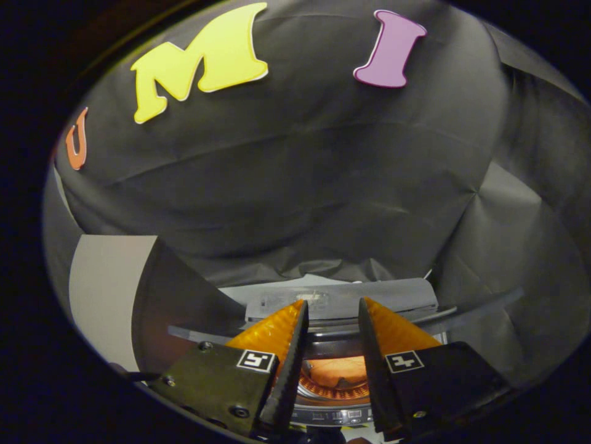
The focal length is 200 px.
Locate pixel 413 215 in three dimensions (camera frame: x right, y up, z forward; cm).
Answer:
(40.1, 2.7, 59.6)

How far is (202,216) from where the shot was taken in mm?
656

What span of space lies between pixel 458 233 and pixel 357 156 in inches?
17.05

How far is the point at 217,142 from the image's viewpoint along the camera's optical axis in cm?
41.8

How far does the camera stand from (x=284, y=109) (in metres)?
0.37

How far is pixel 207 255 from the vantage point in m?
0.96

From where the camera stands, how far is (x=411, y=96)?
0.32 meters

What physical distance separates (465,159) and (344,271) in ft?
2.73

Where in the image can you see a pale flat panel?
(105, 290)

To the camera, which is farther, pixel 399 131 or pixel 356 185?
pixel 356 185

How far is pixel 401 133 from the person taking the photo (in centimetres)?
41.5

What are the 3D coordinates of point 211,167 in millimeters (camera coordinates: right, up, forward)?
(-234, 164, 483)

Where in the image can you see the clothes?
(336, 373)

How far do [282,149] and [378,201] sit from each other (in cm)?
38.6

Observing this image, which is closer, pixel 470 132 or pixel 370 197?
pixel 470 132

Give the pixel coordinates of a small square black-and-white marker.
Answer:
(256, 361)

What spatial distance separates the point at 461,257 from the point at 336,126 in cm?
59.8

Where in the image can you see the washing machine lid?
(394, 296)

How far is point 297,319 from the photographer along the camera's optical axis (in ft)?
0.39

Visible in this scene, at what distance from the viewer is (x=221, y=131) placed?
1.297 ft

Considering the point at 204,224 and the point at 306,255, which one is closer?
the point at 204,224
